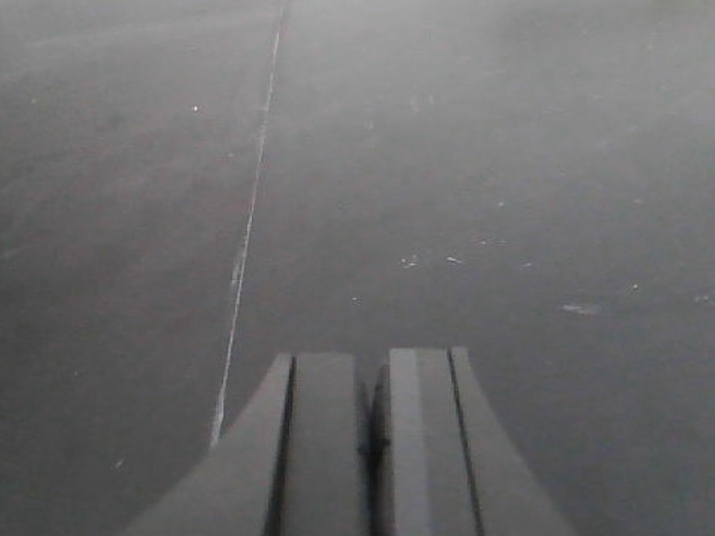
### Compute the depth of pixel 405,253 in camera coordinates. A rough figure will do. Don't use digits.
Fourteen inches.

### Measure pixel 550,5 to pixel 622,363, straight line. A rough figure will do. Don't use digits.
Fourteen inches.

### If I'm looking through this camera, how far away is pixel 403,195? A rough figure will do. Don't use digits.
Fifteen inches.

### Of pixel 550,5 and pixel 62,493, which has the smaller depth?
Pixel 62,493.

